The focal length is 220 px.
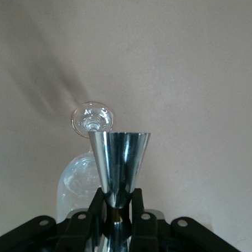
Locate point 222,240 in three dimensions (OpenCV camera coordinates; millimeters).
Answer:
(44, 53, 96)

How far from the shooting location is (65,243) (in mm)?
89

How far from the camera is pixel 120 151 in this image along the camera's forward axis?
118mm

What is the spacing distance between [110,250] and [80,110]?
0.24 meters

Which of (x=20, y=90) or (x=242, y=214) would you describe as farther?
(x=242, y=214)

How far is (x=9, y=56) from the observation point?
284 mm

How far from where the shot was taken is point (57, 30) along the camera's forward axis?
27.3 centimetres

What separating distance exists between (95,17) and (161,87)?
0.450ft

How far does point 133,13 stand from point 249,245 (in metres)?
0.83

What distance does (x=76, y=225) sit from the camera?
0.359 ft

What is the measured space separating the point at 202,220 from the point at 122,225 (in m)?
0.53

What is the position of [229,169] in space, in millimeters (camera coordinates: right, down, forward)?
(232, 97, 471)

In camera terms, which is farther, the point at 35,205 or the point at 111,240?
the point at 35,205

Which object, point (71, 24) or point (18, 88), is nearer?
point (71, 24)

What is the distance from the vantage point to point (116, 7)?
0.27m

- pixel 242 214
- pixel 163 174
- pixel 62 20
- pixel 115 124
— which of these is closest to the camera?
pixel 62 20

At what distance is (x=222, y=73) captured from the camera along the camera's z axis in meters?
0.34

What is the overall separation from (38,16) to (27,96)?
112 millimetres

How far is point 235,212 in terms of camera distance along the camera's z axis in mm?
580

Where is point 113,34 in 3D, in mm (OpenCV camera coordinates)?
(-16, -121, 284)

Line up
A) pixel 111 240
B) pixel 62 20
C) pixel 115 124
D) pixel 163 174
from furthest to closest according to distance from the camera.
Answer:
pixel 163 174 → pixel 115 124 → pixel 62 20 → pixel 111 240

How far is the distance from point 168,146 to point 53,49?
0.838 ft

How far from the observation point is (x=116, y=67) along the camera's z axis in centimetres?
31.0
